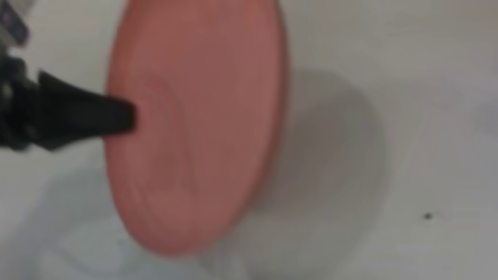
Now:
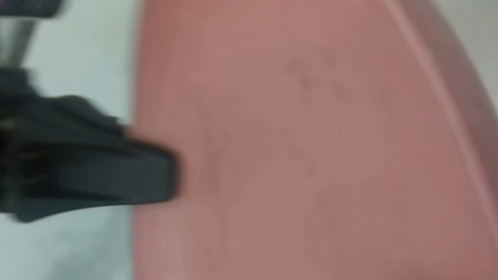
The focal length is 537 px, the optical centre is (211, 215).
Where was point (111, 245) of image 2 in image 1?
[83, 257]
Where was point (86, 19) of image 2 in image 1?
[79, 44]
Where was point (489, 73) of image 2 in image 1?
[449, 145]
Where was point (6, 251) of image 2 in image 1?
out of view
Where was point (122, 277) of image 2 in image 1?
out of view
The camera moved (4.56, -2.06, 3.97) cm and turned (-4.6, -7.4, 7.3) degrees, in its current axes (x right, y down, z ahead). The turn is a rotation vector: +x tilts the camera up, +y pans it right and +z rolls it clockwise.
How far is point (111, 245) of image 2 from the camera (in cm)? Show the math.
In image 1: (83, 257)
Lens distortion: small
Corrected for the turn = (83, 257) rotated by (4.6, 7.4, -7.3) degrees = (158, 225)
Disparity in x = 158 - 111 = 47 px
Pixels from centre = 158 - 211 = -53 px
Depth = (focal length × move right - pixels from centre × move ahead) / disparity = (537 × 4.56 - (-53) × 3.97) / 47 = (2448.72 - (-210.41)) / 47 = 2659.13 / 47 = 56.6 cm
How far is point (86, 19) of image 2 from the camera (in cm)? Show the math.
In image 1: (79, 44)
Lens distortion: small
Corrected for the turn = (79, 44) rotated by (4.6, 7.4, -7.3) degrees = (125, 14)
Disparity in x = 125 - 86 = 39 px
Pixels from centre = 125 - 211 = -86 px
Depth = (focal length × move right - pixels from centre × move ahead) / disparity = (537 × 4.56 - (-86) × 3.97) / 39 = (2448.72 - (-341.42)) / 39 = 2790.14 / 39 = 71.5 cm
